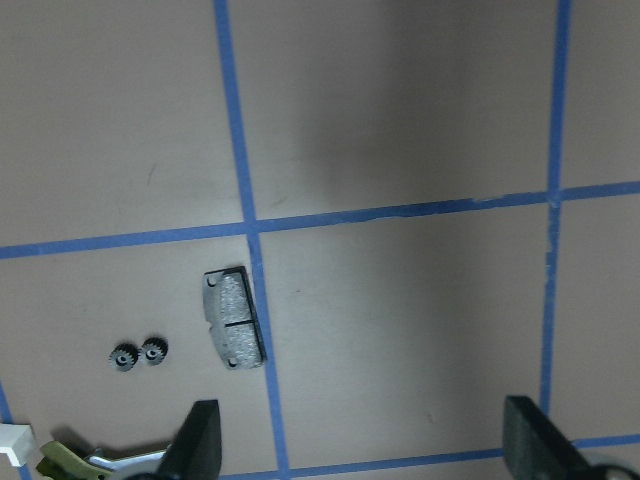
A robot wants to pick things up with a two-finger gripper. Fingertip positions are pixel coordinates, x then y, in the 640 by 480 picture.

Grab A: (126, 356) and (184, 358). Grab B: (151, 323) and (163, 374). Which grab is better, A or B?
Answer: B

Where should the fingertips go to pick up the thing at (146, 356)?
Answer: [[150, 376], [159, 322]]

